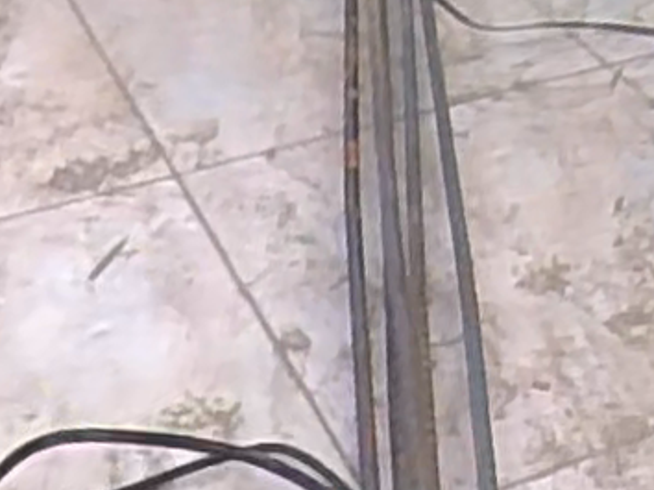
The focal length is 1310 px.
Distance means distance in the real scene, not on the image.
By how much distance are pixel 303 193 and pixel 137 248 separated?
13.5 centimetres

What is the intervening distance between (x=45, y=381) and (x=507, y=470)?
0.301 metres

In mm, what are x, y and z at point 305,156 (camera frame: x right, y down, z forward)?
(-17, -71, 1060)

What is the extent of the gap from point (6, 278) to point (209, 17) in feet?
1.414

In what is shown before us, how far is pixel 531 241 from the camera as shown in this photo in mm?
959

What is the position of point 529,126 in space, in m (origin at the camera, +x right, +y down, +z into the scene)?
(0.168, -0.098, 1.085)

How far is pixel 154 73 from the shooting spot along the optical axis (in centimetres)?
121.4

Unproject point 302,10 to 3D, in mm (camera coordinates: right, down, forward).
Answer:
(-24, -226, 1272)

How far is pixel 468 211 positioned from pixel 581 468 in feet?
0.883

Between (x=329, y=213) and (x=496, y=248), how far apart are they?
5.16 inches

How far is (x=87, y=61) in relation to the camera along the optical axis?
121.3 centimetres

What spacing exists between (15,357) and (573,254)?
0.394 m

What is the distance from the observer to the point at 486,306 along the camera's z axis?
89.9 centimetres

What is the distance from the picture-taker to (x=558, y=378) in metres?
0.842

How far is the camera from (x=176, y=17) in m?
1.317

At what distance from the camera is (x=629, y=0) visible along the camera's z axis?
1.268m

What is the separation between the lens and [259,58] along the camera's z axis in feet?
3.950

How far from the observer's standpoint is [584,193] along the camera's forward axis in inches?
39.62
